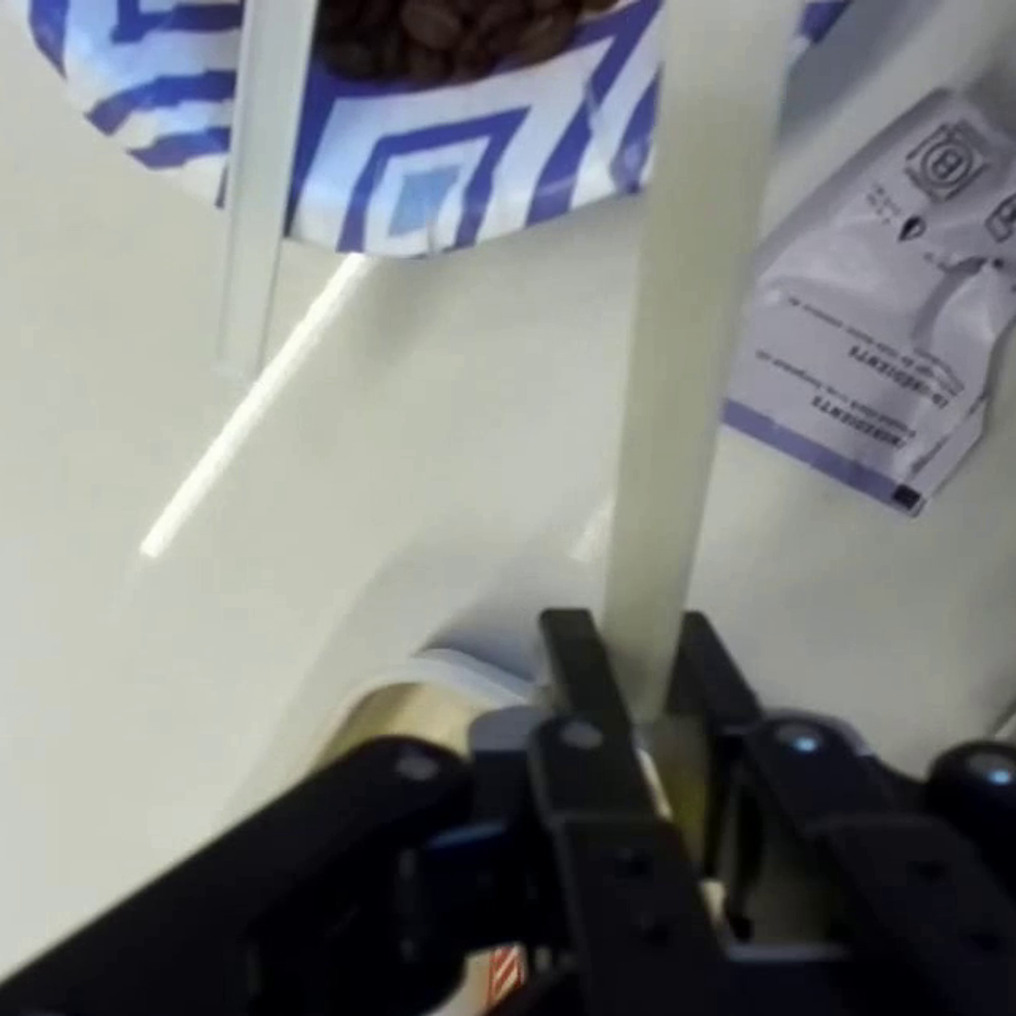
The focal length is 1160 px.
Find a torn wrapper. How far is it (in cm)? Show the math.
Location: (893, 299)
Endpoints: (791, 213), (990, 385)
Size in pixels = √((990 − 791)² + (385 − 213)²) = 263 px
Physical size ≈ 5.3 cm
Depth = focal length × physical size ÷ size in pixels = 1160 × 5.3 ÷ 263 = 23.4 cm
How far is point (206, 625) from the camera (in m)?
0.300
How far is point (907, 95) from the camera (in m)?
0.207
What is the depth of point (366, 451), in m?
0.264
